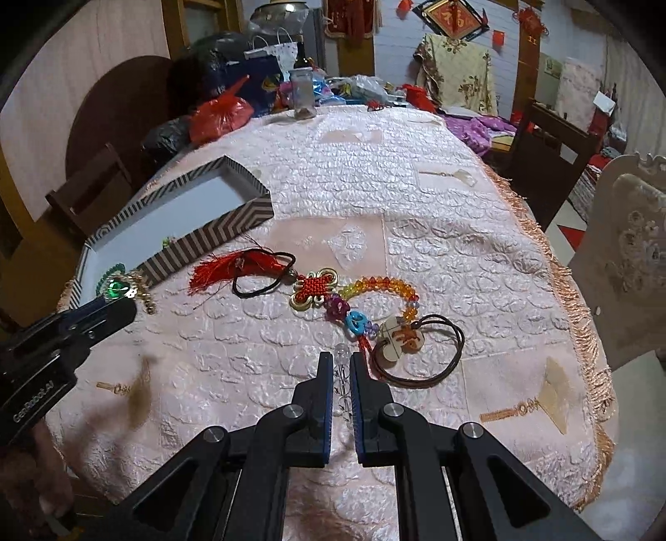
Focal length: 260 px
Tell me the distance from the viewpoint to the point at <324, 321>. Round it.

around 9 inches

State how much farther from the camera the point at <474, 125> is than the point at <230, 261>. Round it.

around 54 inches

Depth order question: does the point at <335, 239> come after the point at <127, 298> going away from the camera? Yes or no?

yes

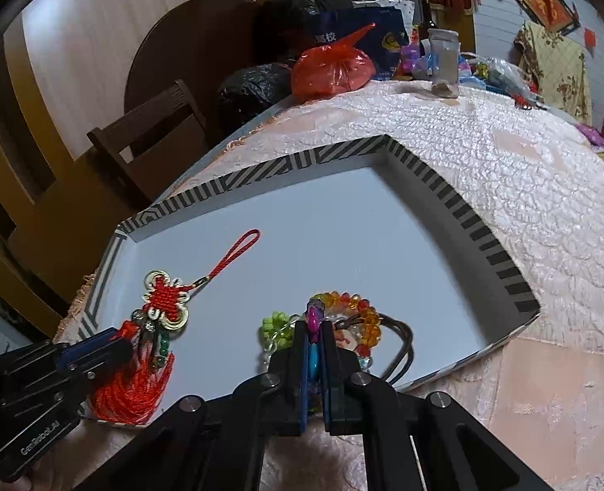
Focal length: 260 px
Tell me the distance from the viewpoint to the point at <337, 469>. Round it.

around 4 inches

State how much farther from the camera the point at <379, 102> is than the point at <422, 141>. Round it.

around 5 inches

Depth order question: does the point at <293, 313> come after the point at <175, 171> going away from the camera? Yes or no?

no

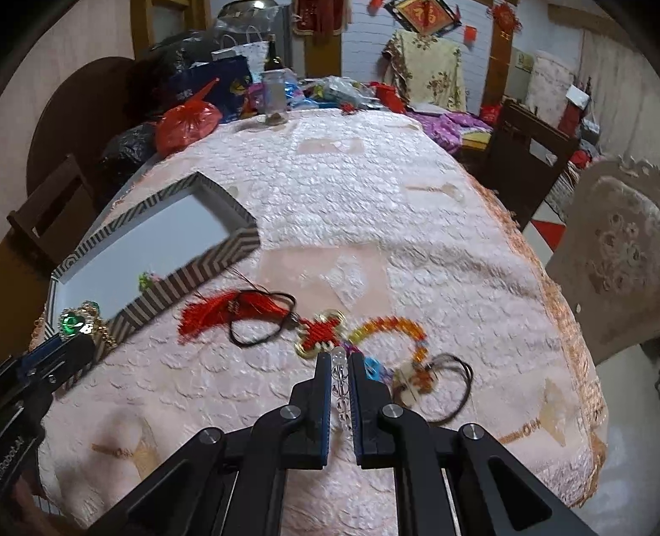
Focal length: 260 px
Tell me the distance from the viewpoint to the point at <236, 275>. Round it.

around 11 inches

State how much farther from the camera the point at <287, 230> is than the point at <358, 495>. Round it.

around 8 inches

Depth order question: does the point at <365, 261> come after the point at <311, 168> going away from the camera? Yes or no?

no

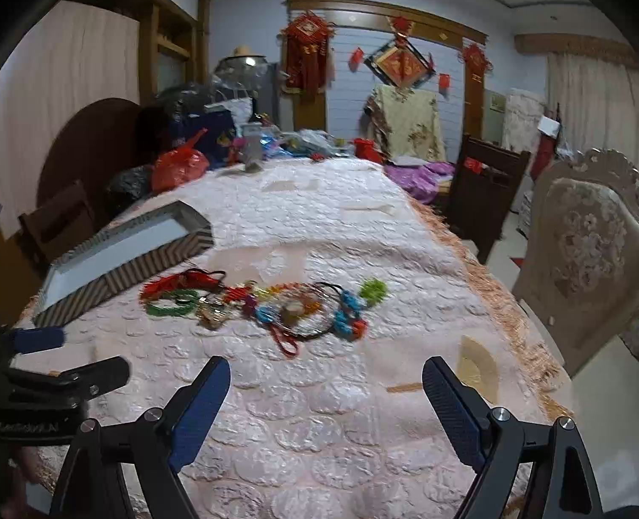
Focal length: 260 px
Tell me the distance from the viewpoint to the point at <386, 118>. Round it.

around 102 inches

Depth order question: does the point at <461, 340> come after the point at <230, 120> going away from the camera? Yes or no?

no

